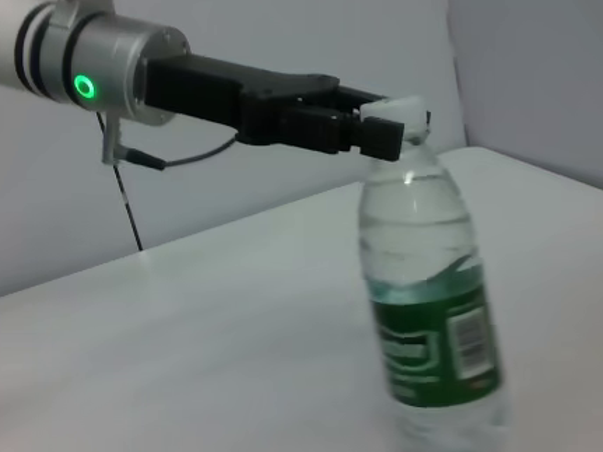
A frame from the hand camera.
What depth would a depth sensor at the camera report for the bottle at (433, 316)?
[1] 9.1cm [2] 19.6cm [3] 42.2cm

3

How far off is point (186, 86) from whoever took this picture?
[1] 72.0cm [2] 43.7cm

2

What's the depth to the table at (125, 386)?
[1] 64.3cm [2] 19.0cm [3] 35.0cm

1

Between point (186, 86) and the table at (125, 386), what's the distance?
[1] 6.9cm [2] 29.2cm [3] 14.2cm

2

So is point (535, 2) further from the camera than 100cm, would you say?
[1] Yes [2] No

2

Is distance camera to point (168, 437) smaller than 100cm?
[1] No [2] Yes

2

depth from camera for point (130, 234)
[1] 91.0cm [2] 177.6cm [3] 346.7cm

1

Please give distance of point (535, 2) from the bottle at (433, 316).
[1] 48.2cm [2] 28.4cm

1

